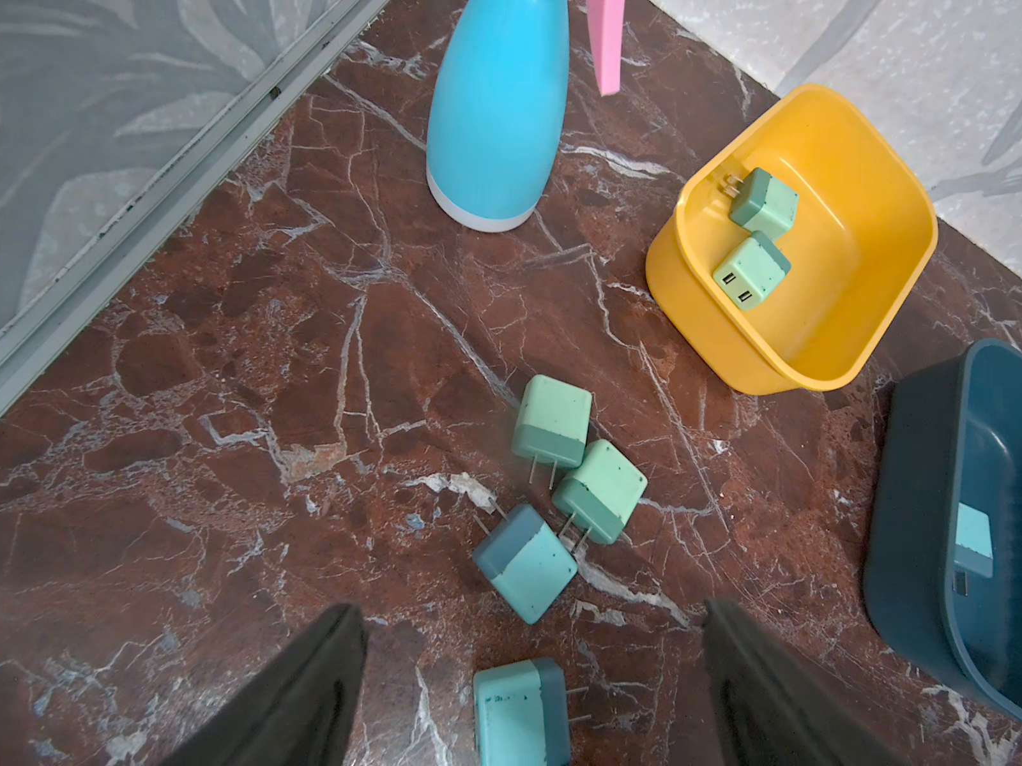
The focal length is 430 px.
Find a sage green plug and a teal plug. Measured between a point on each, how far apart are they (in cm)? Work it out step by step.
Sage green plug: pixel (553, 416), depth ≈ 25.8 cm
Teal plug: pixel (600, 490), depth ≈ 25.4 cm
Offset in the image plane ≈ 4.9 cm
Depth offset = 25.8 - 25.4 = 0.4 cm
Total distance = √(offset in the image plane² + depth offset²) = √(4.9² + 0.4²) = 4.9 cm
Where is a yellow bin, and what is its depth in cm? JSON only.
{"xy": [860, 240], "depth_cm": 39.7}
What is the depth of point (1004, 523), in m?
0.371
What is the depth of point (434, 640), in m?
0.234
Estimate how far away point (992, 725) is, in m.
0.322
